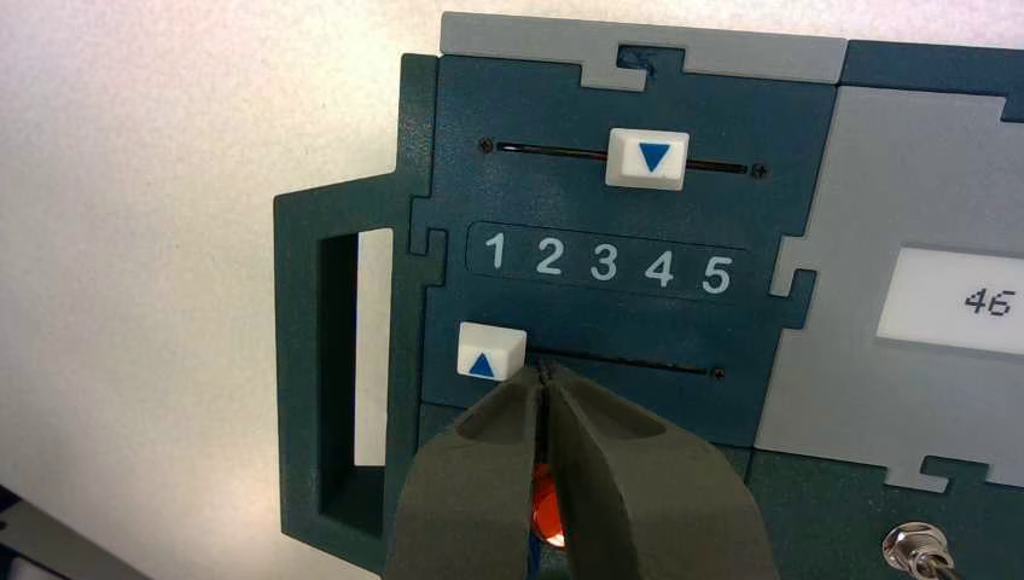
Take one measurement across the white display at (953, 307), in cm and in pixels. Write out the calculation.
Real size ≈ 2.5 cm
Opposite edges: (949, 345), (961, 253)
Size in pixels = √((961 - 949)² + (345 - 253)²) = 93 px
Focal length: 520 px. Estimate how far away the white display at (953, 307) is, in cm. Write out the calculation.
Depth = focal length · real size / size in pixels = 520 · 2.5 / 93 = 14.0 cm
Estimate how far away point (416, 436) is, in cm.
16.1
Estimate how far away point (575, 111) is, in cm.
13.2
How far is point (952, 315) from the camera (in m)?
0.133
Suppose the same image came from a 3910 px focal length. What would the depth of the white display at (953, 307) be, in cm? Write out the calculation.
Depth = focal length · real size / size in pixels = 3910 · 2.5 / 93 = 105.1 cm
